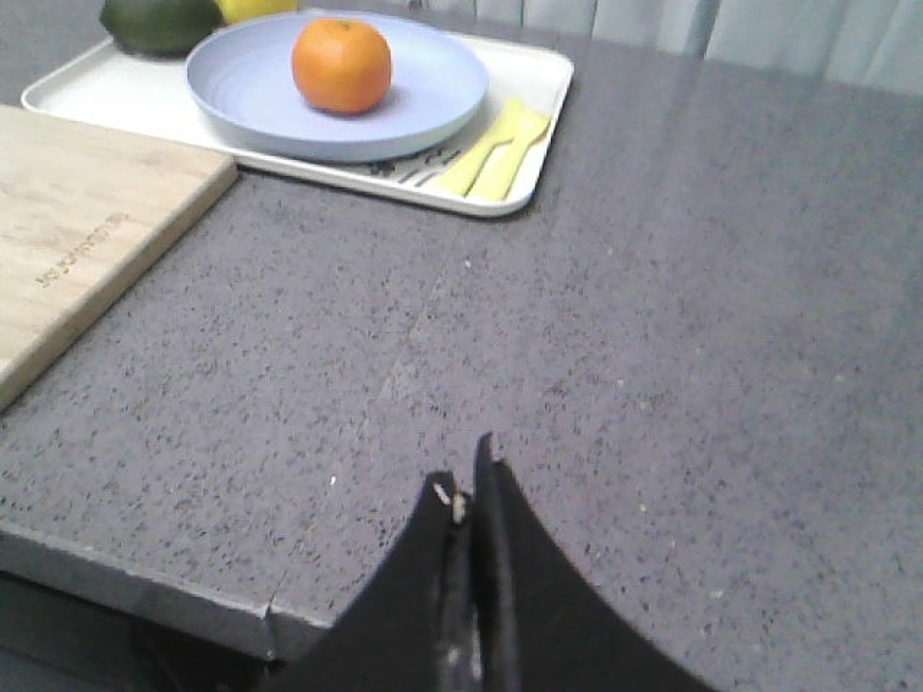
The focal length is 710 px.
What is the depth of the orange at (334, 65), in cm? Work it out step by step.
Actual size: about 7.1 cm
Opposite edges: (292, 65), (391, 65)
Apparent size = 391 - 292 = 99 px
Depth = focal length * actual size / apparent size = 710 * 7.1 / 99 = 50.9 cm
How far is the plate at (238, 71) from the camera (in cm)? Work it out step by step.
Actual size: about 21.5 cm
Opposite edges: (188, 80), (485, 93)
Apparent size = sqrt((485 - 188)^2 + (93 - 80)^2) = 297 px
Depth = focal length * actual size / apparent size = 710 * 21.5 / 297 = 51.4 cm
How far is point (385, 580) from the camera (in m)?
0.081
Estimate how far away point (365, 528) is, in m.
0.288
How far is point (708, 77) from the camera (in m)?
0.665
